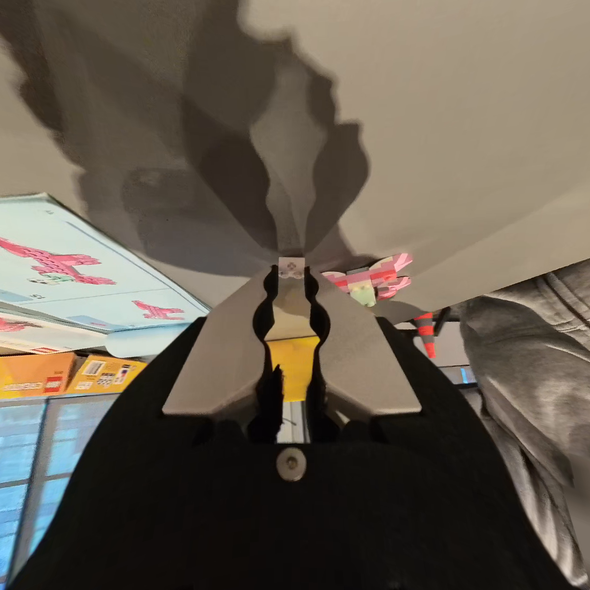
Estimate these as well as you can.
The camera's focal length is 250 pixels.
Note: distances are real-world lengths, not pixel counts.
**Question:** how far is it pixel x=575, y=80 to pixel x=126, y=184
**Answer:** 14.1 cm

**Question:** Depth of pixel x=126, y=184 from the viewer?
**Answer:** 8.9 cm

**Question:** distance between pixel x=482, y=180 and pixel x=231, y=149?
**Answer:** 10.0 cm

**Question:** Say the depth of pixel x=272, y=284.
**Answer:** 12.0 cm

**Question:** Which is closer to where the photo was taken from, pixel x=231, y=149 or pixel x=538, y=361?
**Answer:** pixel x=231, y=149

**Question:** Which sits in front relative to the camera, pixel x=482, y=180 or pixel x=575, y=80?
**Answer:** pixel x=575, y=80

